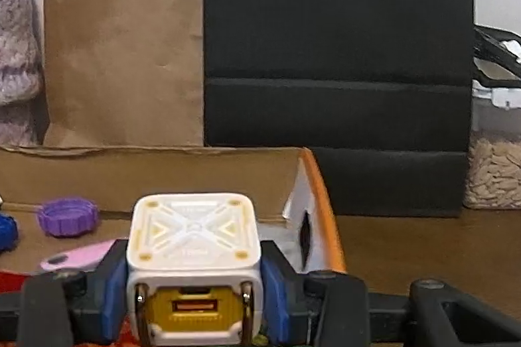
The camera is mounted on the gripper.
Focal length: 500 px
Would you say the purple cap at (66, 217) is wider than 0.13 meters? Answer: no
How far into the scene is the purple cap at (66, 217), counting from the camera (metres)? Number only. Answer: 0.413
